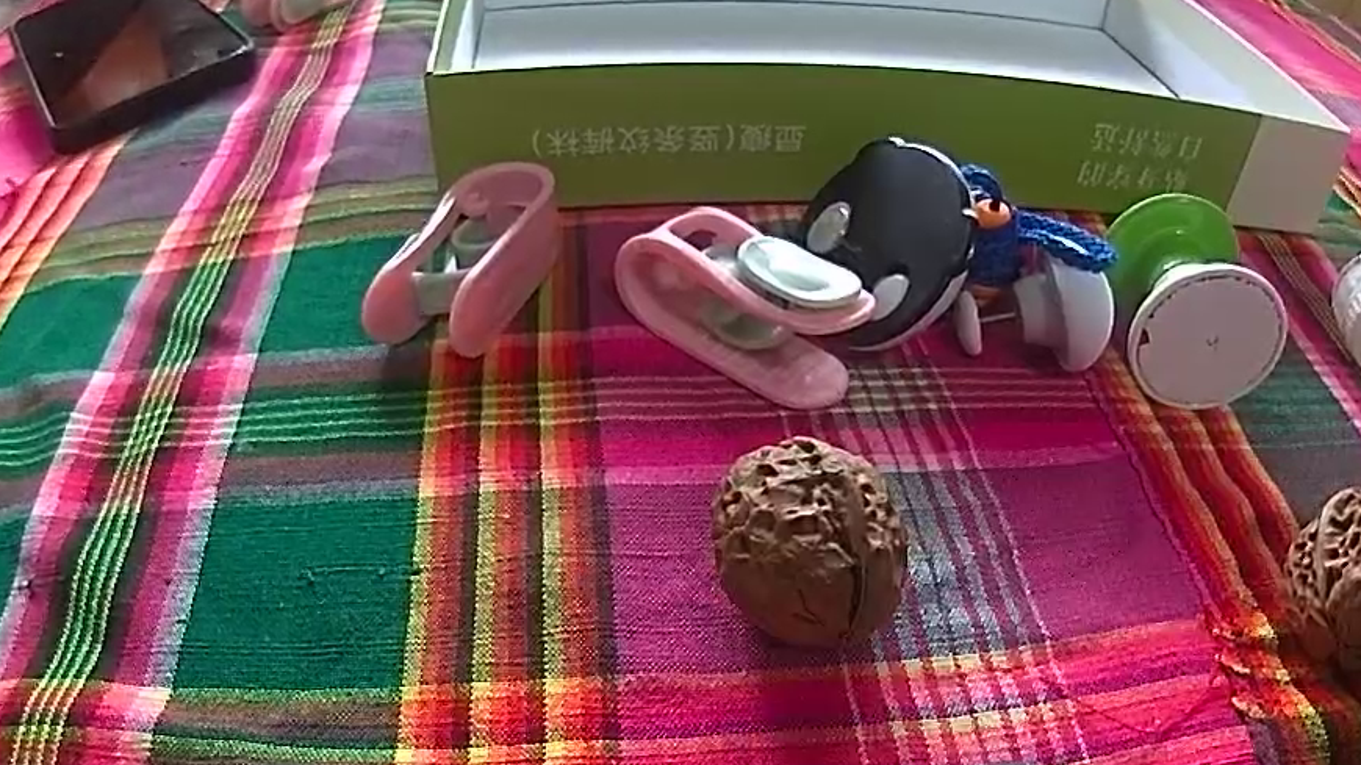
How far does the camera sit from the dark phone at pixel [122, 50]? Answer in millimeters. 279 millimeters
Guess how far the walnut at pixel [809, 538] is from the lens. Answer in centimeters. 12.3 centimeters
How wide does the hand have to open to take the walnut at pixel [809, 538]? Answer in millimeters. 26 millimeters
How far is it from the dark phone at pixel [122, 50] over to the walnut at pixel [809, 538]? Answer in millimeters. 314 millimeters
